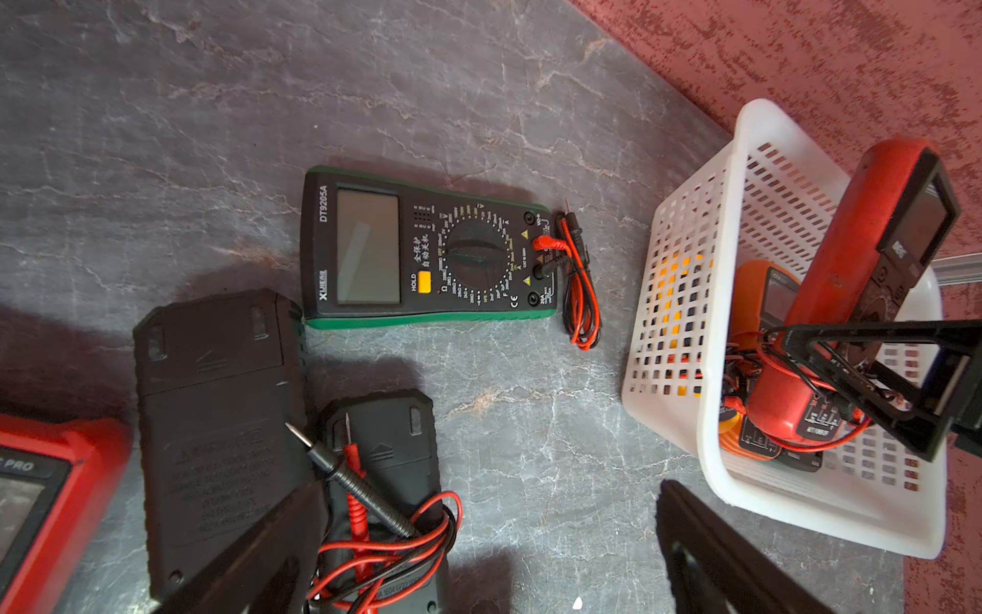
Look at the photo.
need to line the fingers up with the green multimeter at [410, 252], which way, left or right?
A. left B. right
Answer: A
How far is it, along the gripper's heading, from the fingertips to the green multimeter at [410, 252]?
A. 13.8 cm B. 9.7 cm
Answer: A
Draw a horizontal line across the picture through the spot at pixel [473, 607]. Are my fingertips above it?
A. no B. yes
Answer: B
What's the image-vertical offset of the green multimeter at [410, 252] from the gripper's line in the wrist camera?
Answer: 2.0 cm up.
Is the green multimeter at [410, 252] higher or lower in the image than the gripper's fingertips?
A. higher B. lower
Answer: A
